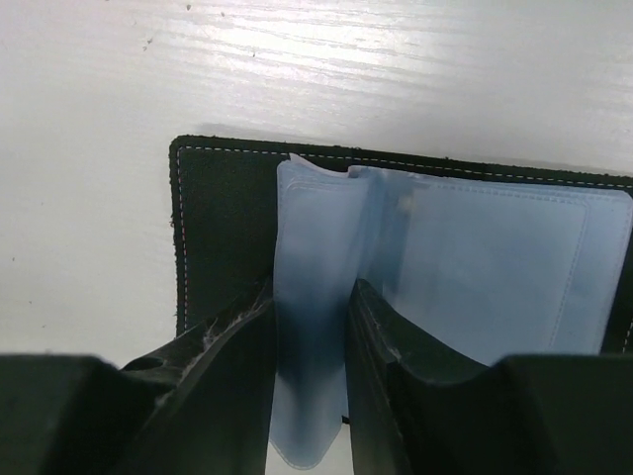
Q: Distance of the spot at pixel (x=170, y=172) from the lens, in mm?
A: 150 millimeters
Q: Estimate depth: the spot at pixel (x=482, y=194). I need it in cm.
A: 13.0 centimeters
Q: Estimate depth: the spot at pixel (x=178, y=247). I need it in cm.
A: 15.7 centimeters
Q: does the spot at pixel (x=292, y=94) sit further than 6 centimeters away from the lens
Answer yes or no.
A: yes
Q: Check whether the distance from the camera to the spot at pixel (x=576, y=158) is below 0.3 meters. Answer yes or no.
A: yes
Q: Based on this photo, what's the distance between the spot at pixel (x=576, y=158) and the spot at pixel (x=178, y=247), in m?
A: 0.138 meters
